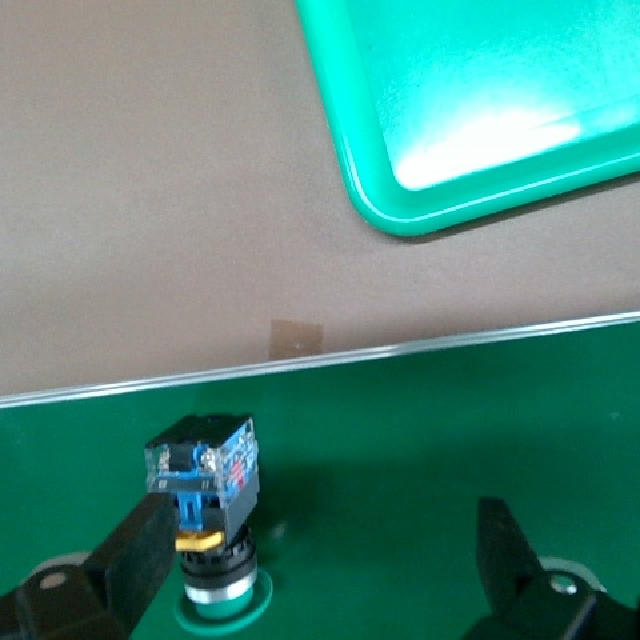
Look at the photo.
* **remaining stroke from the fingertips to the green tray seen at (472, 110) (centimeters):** 10.1
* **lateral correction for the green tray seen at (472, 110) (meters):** 0.064 to the right
